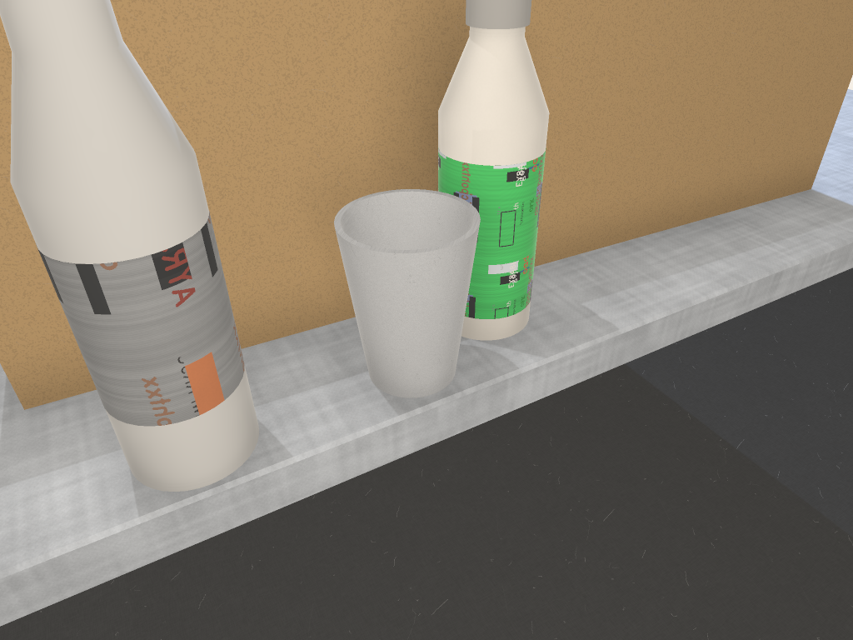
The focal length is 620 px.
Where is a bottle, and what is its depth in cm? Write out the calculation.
Location: (496, 162)
Edge pixels: (438, 170), (543, 170)
Size in the image = 543 − 438 = 105 px
Physical size ≈ 5.3 cm
Depth = focal length × physical size / size in the image = 620 × 5.3 / 105 = 31.3 cm
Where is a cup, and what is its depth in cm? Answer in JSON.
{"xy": [409, 284], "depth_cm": 27.2}
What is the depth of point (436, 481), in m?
1.282
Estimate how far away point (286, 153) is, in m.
0.311
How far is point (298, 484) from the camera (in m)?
0.297
